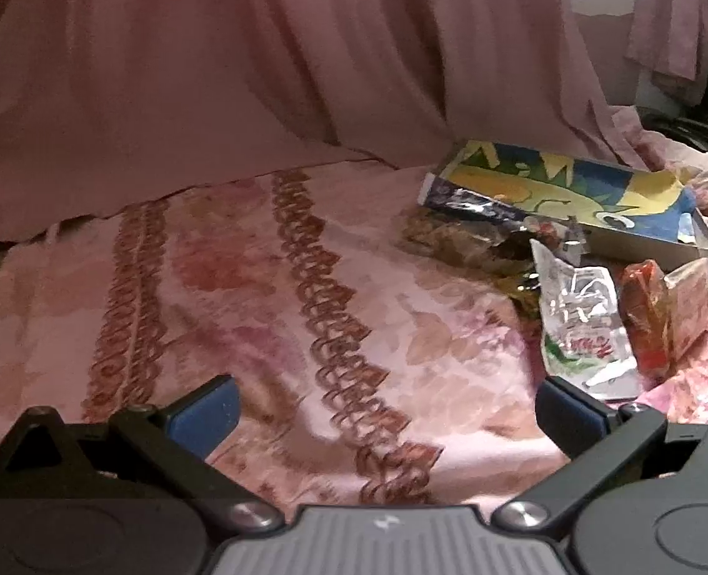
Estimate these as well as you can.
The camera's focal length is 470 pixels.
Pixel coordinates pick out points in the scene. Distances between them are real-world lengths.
Query: Give me the direct distance from pixel (280, 367) to pixel (644, 120). Round it.
Result: Pixel (280, 367) and pixel (644, 120) sit about 0.92 meters from each other.
Query: Order pixel (222, 184) and pixel (644, 120) by distance to the camera: which is closest?
Result: Weighing pixel (222, 184) against pixel (644, 120) for camera distance, the nearer is pixel (222, 184).
Query: I need to know which of pixel (280, 367) and pixel (614, 456) is farther from the camera.
Result: From the camera's viewpoint, the farther of pixel (280, 367) and pixel (614, 456) is pixel (280, 367).
Query: So how far away from us is pixel (553, 497) in this picture? Round it.
Result: The camera is separated from pixel (553, 497) by 0.06 meters.
Query: If I'm looking through this camera, how far away is pixel (315, 554)? Round it.
Result: Pixel (315, 554) has a depth from the camera of 0.05 meters.
Query: What's the distance to pixel (137, 12) from the camera position? Round it.
Result: Pixel (137, 12) is at a depth of 0.51 meters.
